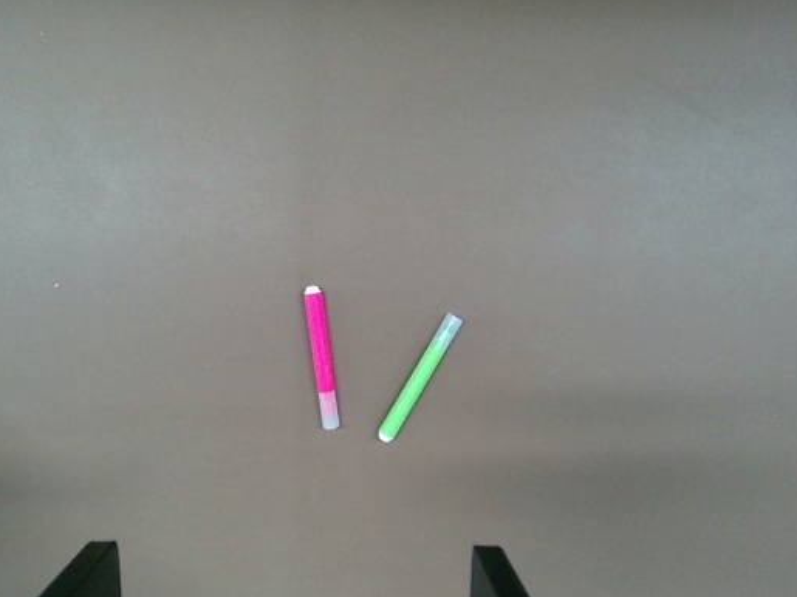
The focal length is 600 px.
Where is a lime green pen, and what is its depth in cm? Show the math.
Location: (421, 376)
Edges: (382, 441), (455, 317)
Size in pixels = sqrt((455 - 382)^2 + (441 - 317)^2) = 144 px
True size ≈ 13.3 cm
Depth = focal length * true size / size in pixels = 600 * 13.3 / 144 = 55.4 cm
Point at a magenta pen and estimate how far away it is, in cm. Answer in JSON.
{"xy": [322, 359], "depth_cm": 54.5}
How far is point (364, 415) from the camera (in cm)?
56.2
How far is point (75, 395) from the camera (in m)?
0.566
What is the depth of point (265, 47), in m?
0.521
